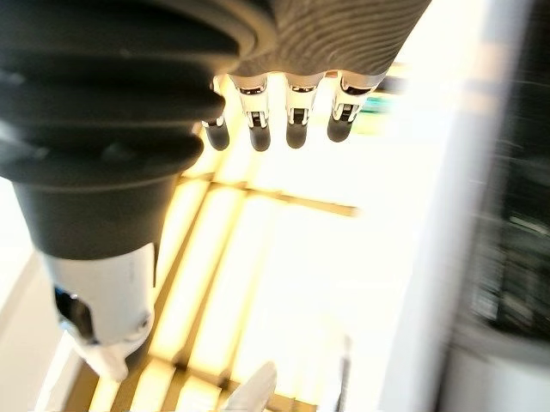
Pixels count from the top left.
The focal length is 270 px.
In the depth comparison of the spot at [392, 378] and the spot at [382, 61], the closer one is the spot at [382, 61].
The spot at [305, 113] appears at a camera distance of 16.8 centimetres.
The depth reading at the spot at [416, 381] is 20.4 centimetres.
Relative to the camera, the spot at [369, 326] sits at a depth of 24.2 centimetres.
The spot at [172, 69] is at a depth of 5.1 centimetres.
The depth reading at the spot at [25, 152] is 4.9 centimetres.
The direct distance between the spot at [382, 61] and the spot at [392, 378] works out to 21.8 centimetres.
